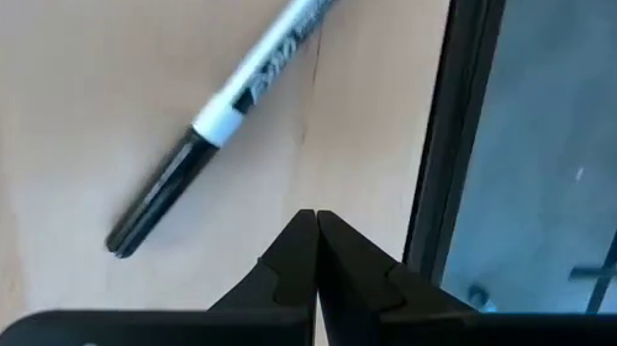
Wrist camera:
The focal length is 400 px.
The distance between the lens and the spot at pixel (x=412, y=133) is fifteen centimetres.
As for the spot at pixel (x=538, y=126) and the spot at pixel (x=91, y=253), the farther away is the spot at pixel (x=538, y=126).
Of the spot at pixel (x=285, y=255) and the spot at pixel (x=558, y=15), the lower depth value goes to the spot at pixel (x=285, y=255).
